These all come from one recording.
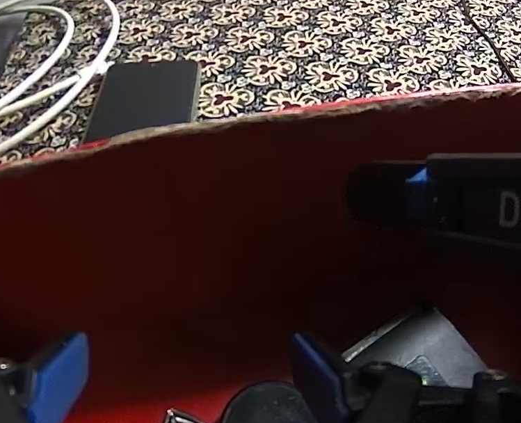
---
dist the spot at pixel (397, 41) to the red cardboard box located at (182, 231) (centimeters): 30.9
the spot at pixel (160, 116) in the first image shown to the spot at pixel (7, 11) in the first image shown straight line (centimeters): 28.6
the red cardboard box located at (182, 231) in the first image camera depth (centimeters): 18.4
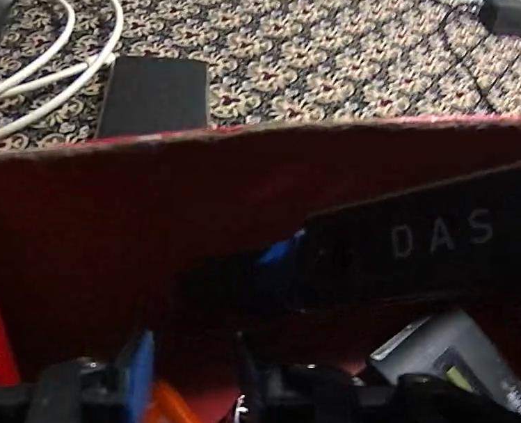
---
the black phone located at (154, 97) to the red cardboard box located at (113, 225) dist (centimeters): 19.7
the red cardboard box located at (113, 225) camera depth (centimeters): 16.7
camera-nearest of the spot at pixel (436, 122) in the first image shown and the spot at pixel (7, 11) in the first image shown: spot at pixel (436, 122) in the first image shown
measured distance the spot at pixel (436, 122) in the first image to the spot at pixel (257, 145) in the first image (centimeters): 6.5
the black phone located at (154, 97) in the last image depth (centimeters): 34.4
